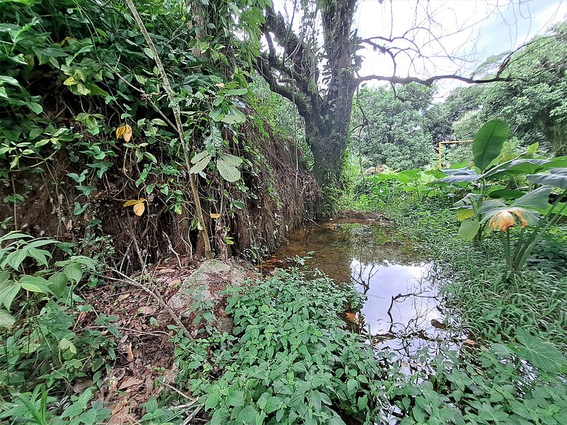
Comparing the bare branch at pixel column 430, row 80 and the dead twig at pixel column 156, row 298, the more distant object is the bare branch.
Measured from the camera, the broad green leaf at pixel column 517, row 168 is 7ft away.
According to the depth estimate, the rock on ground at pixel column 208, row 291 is 6ft from the camera.
